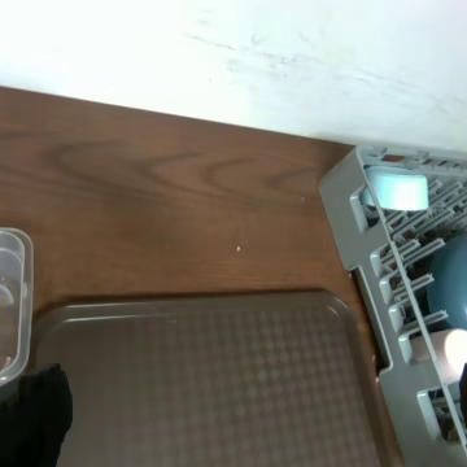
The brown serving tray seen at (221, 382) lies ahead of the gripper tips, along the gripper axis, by 292 millimetres.
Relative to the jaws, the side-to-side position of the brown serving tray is 48 millimetres to the left.
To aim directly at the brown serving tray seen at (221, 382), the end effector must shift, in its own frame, down.
